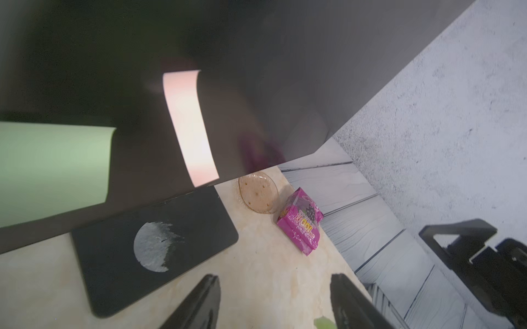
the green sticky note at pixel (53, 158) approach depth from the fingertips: 0.030 m
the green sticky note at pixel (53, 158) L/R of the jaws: left
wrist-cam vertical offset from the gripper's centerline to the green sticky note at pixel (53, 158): up by 0.049 m
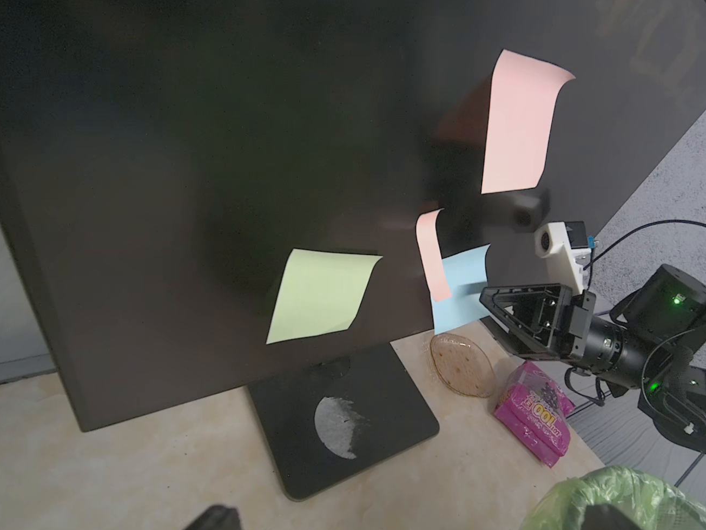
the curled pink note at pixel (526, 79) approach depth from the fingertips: 0.207 m
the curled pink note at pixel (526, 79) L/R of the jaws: right
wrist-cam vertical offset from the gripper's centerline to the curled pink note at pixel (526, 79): up by 0.101 m
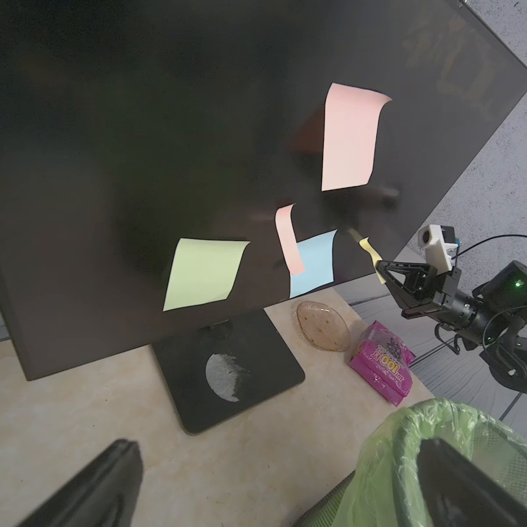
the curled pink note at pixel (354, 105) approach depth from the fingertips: 0.226 m
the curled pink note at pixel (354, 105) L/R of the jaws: right
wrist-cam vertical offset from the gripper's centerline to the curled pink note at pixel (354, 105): up by 0.094 m
